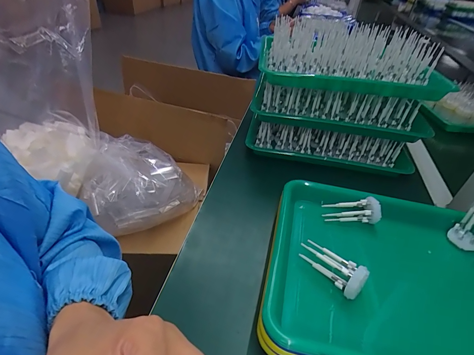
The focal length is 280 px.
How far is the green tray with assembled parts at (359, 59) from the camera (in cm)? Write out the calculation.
Edges: (259, 66), (459, 88)
True size ≈ 37.8 cm
Size in the image = √((459 − 259)² + (88 − 66)²) = 201 px
Depth = focal length × true size ÷ size in the image = 280 × 37.8 ÷ 201 = 52.7 cm
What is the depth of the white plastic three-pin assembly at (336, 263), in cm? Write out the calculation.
Edges: (298, 255), (364, 286)
True size ≈ 8.3 cm
Size in the image = √((364 − 298)² + (286 − 255)²) = 73 px
Depth = focal length × true size ÷ size in the image = 280 × 8.3 ÷ 73 = 31.8 cm
